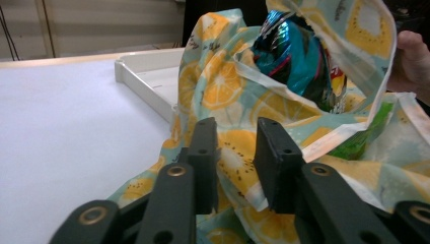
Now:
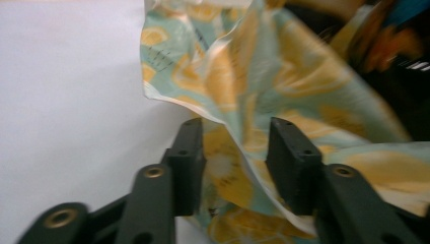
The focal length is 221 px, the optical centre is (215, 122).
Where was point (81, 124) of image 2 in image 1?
[53, 164]
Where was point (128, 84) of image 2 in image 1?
[94, 132]
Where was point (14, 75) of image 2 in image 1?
[2, 128]
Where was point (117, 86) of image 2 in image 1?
[85, 134]
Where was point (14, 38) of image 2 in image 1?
[5, 98]
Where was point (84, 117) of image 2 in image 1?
[56, 158]
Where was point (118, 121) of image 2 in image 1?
[82, 161]
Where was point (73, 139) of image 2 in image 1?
[45, 176]
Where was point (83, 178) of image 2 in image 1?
[50, 204]
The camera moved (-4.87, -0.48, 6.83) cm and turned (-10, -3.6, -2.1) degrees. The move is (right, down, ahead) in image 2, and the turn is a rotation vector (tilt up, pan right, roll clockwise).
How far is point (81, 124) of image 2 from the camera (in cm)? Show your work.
Match in image 1: (53, 164)
Lens distortion: small
With the camera's turn undone = (53, 164) rotated by (10, 3.6, 2.1) degrees = (75, 119)
Disparity in x = 75 − 81 = -6 px, too small to triangulate
Estimated depth ≈ 17.1 cm
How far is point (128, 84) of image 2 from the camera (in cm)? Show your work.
Match in image 1: (94, 132)
Lens distortion: small
With the camera's turn undone = (94, 132) rotated by (10, 3.6, 2.1) degrees = (111, 89)
Disparity in x = 111 − 128 = -17 px
Pixels from centre = 111 − 215 = -104 px
Depth = (focal length × move right − pixels from centre × move ahead) / disparity = (221 × (-4.87) − (-104) × 6.83) / (-17) = (-1076.27 − (-710.32)) / (-17) = -365.95 / (-17) = 21.5 cm
